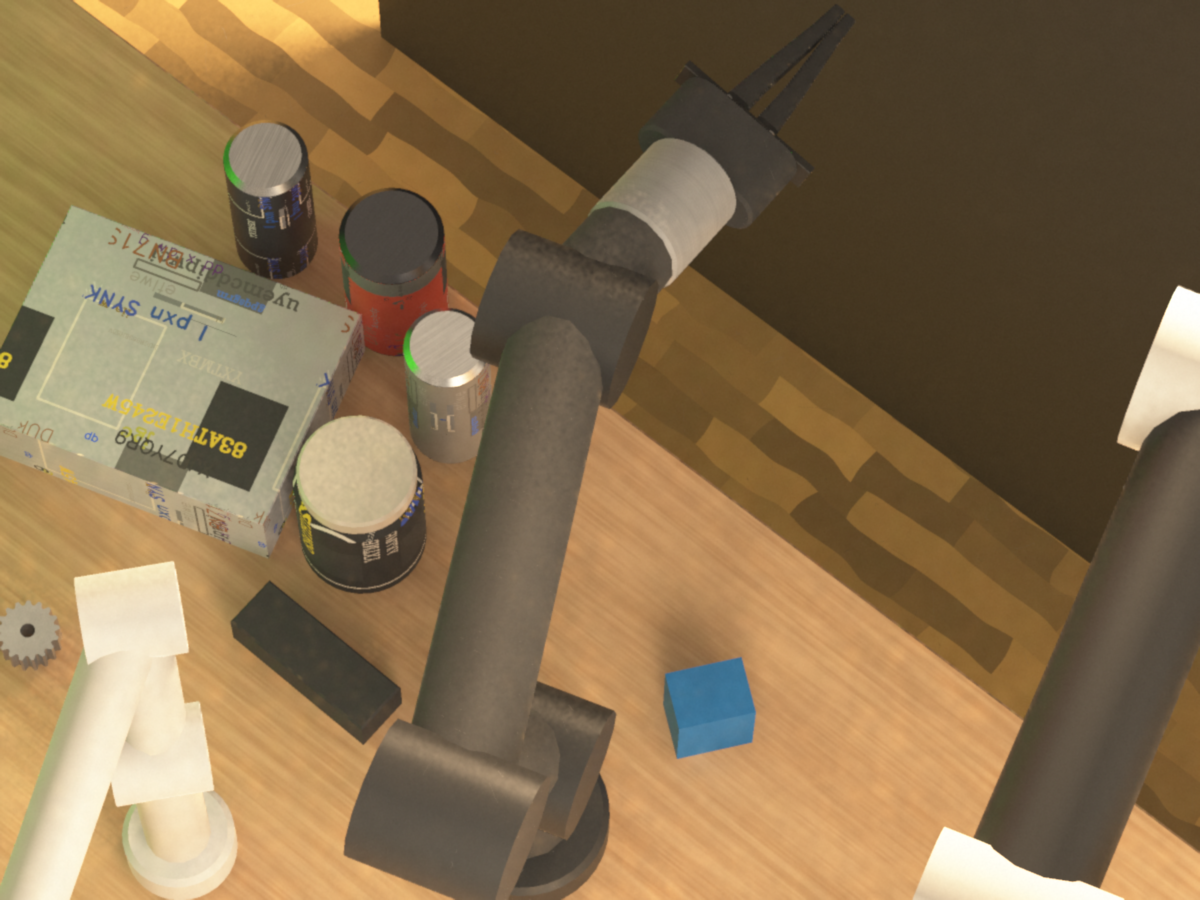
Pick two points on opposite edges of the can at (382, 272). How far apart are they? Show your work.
True size ≈ 6.4 cm
Edge pixels: (343, 277), (446, 266)
Size in pixels = sqrt((446 - 343)^2 + (277 - 266)^2) = 104 px
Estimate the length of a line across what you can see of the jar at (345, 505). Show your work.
True size ≈ 7.8 cm
Edge pixels: (296, 509), (423, 500)
Size in pixels = sqrt((423 - 296)^2 + (509 - 500)^2) = 127 px
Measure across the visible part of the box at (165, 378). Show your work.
True size ≈ 20.4 cm
Edge pixels: (14, 320), (311, 434)
Size in pixels = sqrt((311 - 14)^2 + (434 - 320)^2) = 318 px
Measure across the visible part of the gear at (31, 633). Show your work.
True size ≈ 4.0 cm
Edge pixels: (31, 604), (31, 666)
Size in pixels = 666 - 604 = 62 px
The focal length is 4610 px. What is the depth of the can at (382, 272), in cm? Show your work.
Depth = focal length * true size / size in pixels = 4610 * 6.4 / 104 = 283.7 cm
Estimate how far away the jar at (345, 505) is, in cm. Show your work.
Depth = focal length * true size / size in pixels = 4610 * 7.8 / 127 = 283.1 cm
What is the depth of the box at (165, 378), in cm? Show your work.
Depth = focal length * true size / size in pixels = 4610 * 20.4 / 318 = 295.7 cm
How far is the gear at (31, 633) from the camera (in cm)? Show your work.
Depth = focal length * true size / size in pixels = 4610 * 4.0 / 62 = 297.4 cm
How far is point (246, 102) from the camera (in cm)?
377.2
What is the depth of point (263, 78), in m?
3.78
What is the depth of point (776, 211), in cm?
350.8
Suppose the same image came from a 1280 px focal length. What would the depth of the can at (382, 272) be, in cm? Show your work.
Depth = focal length * true size / size in pixels = 1280 * 6.4 / 104 = 78.8 cm
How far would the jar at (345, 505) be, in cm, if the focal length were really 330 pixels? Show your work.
Depth = focal length * true size / size in pixels = 330 * 7.8 / 127 = 20.3 cm
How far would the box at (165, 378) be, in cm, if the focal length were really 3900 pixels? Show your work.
Depth = focal length * true size / size in pixels = 3900 * 20.4 / 318 = 250.2 cm
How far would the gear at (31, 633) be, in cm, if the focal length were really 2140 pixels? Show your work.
Depth = focal length * true size / size in pixels = 2140 * 4.0 / 62 = 138.1 cm
